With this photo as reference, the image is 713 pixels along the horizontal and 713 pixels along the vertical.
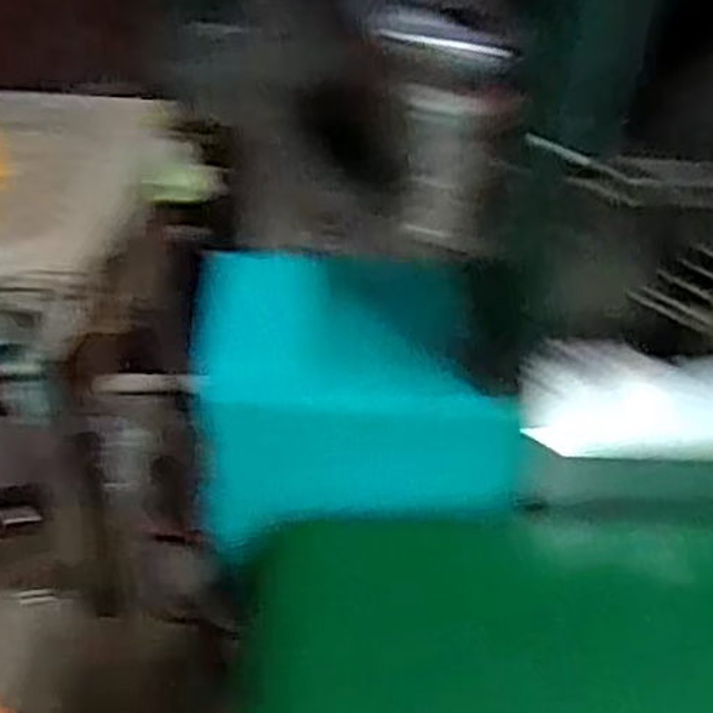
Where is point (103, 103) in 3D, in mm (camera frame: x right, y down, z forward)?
(-300, -299, 1105)

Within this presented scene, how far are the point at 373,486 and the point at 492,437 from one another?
0.073 m

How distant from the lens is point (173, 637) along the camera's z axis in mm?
1196

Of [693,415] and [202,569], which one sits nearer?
[693,415]

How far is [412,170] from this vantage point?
1771mm

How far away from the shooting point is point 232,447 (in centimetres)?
48.4

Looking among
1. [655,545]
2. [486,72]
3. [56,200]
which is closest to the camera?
[655,545]

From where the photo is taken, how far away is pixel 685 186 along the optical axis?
0.360 m

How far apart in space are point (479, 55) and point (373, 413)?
1.426 metres

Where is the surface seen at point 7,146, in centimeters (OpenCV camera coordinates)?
(-38.1, -22.9, 101.5)

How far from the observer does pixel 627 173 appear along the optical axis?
358 millimetres

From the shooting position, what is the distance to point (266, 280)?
518 mm

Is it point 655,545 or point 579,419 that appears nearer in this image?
point 579,419

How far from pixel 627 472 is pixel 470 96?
139.4cm

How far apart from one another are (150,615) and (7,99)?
0.664m

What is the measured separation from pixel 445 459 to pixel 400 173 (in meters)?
1.396

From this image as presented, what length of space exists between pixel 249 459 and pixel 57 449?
0.986 m

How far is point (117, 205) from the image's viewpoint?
3.247 ft

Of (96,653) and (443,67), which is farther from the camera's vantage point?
(443,67)

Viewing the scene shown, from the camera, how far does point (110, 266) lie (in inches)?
35.28

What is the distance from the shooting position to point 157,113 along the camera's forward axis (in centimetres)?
122.1

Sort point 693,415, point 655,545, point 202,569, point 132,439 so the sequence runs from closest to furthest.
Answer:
point 693,415
point 655,545
point 202,569
point 132,439

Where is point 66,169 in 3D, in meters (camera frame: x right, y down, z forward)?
(-0.318, -0.204, 1.018)
